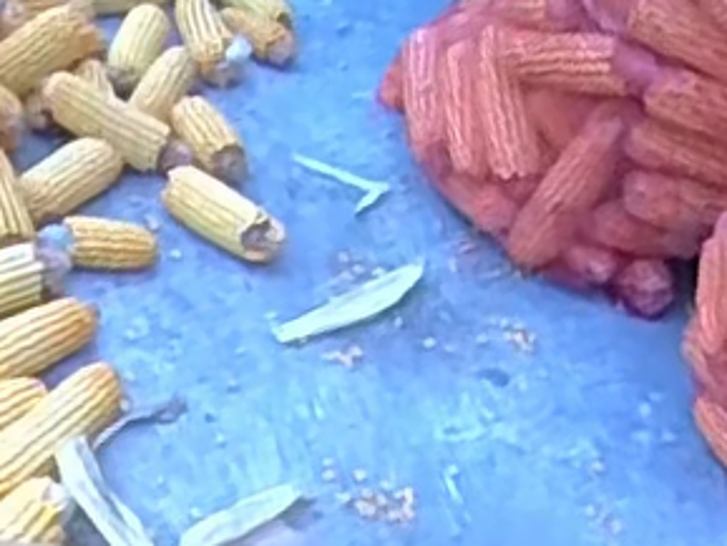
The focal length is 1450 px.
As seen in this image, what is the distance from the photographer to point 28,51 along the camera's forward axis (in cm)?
132.7

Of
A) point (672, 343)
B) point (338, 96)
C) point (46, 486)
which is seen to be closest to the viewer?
point (46, 486)

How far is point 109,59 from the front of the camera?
4.751 feet

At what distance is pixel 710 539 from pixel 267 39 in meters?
0.691

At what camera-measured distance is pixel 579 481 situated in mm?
1156

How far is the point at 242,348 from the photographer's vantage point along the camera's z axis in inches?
47.64

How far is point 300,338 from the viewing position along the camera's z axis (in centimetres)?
122.0

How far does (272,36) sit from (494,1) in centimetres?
28.2

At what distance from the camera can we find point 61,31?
1.344 m

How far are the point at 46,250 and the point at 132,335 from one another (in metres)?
0.104

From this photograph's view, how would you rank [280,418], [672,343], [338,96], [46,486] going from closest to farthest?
[46,486], [280,418], [672,343], [338,96]

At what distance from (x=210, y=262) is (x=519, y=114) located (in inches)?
11.84

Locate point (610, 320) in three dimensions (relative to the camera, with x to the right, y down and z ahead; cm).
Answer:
(21.5, 4.1, 130.2)

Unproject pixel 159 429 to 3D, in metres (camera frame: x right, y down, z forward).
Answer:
(-0.158, 0.121, 1.122)

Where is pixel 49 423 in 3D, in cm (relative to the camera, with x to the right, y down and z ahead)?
(-23.3, 11.2, 106.5)

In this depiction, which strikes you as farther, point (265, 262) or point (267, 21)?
point (267, 21)

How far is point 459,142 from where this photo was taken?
51.61 inches

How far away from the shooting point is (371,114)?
58.56 inches

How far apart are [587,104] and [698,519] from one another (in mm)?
345

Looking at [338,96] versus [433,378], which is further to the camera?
[338,96]

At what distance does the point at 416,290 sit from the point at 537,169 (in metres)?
0.148

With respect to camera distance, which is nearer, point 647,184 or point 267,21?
point 647,184

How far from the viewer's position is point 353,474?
1.124 meters
